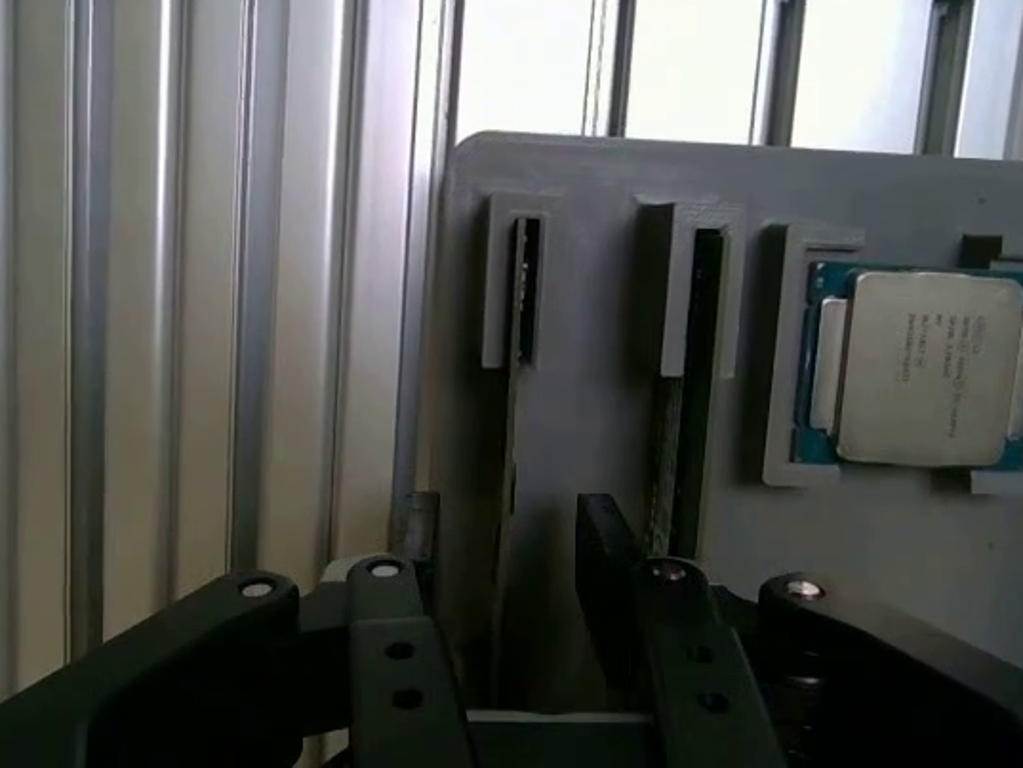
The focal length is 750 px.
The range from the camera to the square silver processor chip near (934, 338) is 16 centimetres.
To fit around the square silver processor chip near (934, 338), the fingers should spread 4 centimetres.
